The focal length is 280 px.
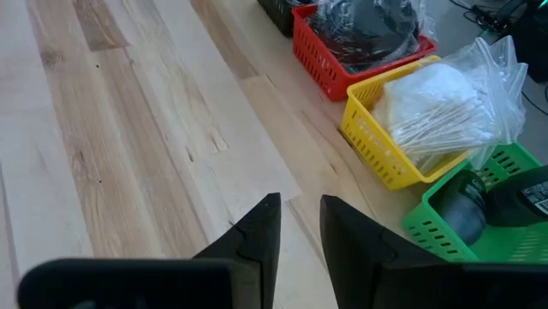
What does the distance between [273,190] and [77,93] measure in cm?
21.1

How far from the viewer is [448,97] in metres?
0.233

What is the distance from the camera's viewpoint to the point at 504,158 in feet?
0.995

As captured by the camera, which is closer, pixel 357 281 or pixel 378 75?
pixel 357 281

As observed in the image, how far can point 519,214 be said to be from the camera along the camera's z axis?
0.862ft

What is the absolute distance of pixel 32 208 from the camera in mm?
212

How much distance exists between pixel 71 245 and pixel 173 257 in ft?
0.242

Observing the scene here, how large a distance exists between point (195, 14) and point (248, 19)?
0.070 metres

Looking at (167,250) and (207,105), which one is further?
(207,105)

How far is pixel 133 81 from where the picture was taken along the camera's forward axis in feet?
0.947

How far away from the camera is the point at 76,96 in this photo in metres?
0.266

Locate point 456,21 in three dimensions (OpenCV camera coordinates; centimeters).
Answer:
(151.7, -111.2, 229.9)

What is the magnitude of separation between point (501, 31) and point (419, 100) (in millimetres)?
2891

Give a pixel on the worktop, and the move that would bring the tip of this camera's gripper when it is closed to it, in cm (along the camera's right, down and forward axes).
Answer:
(128, 129), offset (-14.7, -4.4, 15.2)

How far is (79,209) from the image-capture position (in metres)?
0.218

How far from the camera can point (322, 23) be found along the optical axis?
31.5 centimetres

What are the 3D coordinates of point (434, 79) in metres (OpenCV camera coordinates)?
(0.141, -0.067, 0.245)

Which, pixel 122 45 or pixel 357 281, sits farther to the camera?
pixel 122 45
